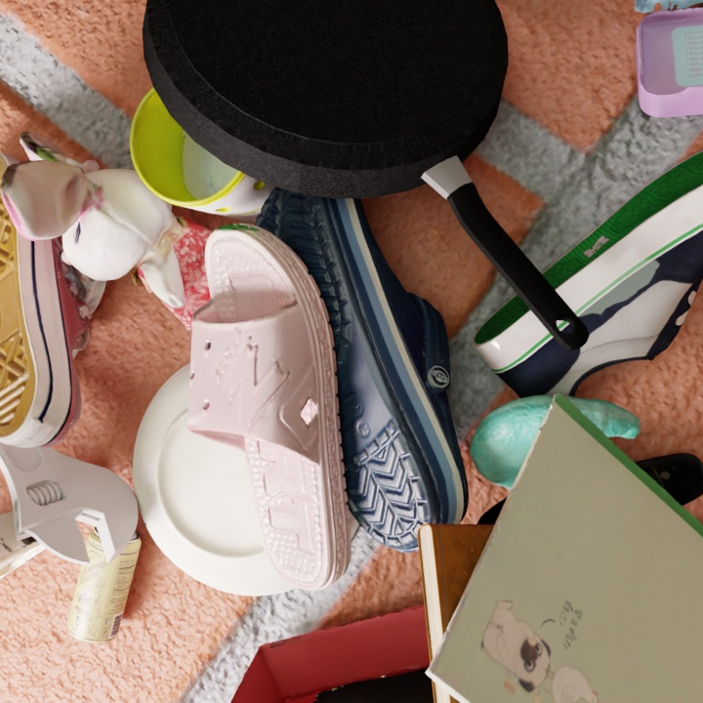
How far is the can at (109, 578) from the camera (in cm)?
66.8
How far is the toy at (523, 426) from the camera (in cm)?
55.8
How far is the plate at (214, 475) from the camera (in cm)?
64.0
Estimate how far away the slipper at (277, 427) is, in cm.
55.4
